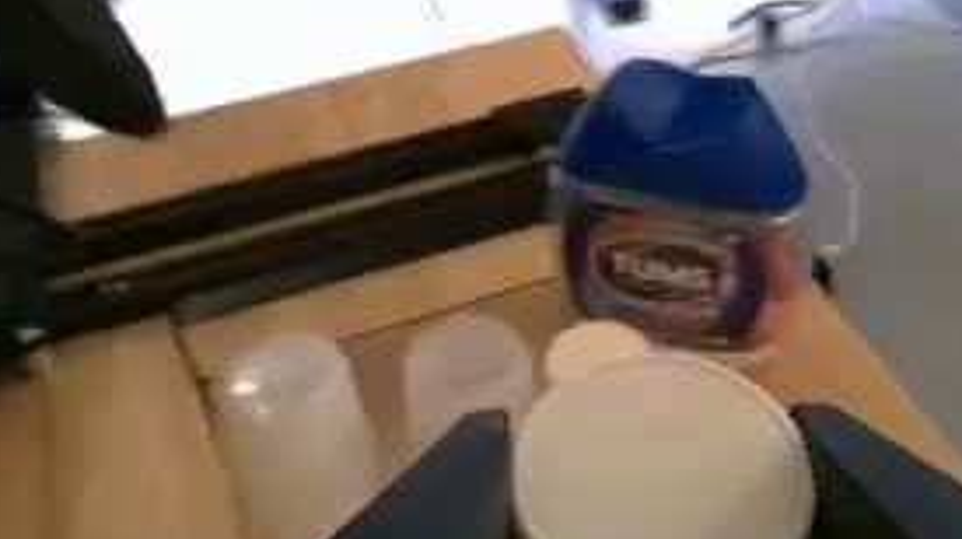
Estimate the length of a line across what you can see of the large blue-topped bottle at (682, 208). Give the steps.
Real span ~ 6.9 cm
Opposite edges: (553, 181), (796, 232)
Apparent span = sqrt((796 - 553)**2 + (232 - 181)**2) = 248 px
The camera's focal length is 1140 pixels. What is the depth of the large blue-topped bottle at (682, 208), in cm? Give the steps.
Depth = focal length * real span / apparent span = 1140 * 6.9 / 248 = 31.7 cm
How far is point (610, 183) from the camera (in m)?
0.310
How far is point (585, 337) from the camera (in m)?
0.280
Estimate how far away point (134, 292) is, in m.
0.593
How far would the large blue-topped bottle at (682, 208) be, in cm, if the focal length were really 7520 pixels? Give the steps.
Depth = focal length * real span / apparent span = 7520 * 6.9 / 248 = 209.2 cm
